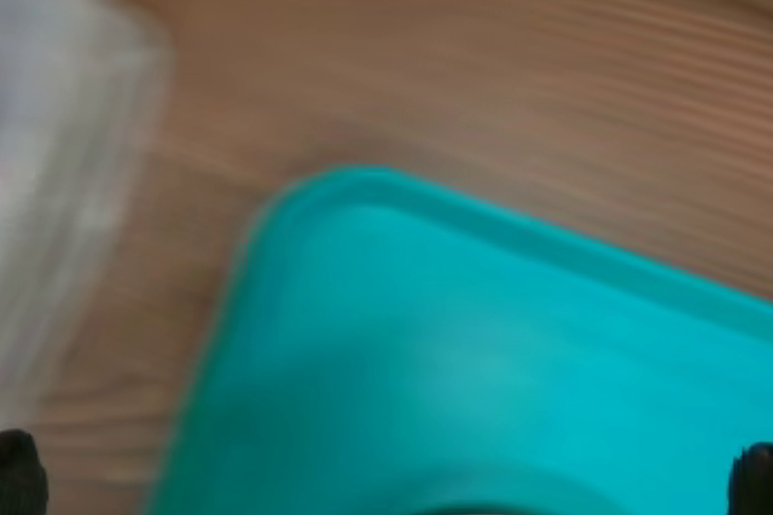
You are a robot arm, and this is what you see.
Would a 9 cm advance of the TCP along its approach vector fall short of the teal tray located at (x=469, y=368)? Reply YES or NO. YES
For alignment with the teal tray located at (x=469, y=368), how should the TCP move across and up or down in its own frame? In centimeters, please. Go 3.4 cm right and 12.0 cm down.
